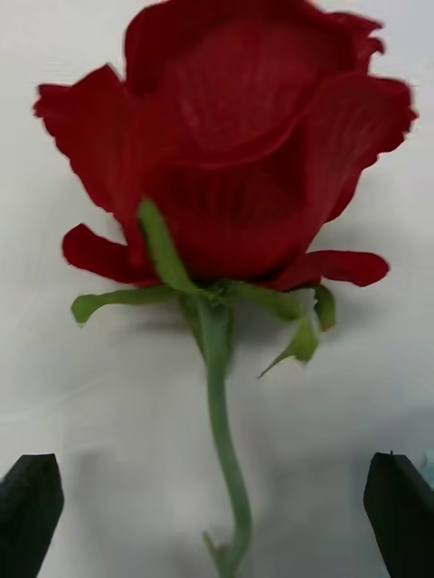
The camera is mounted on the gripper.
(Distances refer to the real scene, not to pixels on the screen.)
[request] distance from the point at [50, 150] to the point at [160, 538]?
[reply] 14.3 centimeters.
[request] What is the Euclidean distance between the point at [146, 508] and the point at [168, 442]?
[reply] 2.3 centimeters.
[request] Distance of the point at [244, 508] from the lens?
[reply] 12.0 centimeters.
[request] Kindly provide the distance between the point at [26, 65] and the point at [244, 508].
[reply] 17.9 centimeters.
